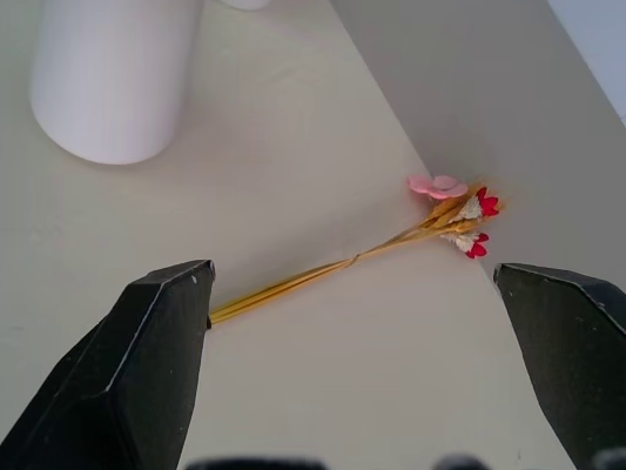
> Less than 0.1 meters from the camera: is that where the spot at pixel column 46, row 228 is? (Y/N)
N
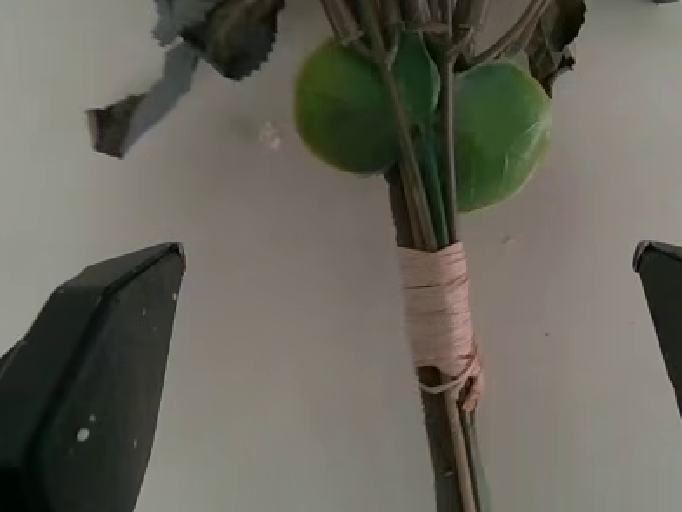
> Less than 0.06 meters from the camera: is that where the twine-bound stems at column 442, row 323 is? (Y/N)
N
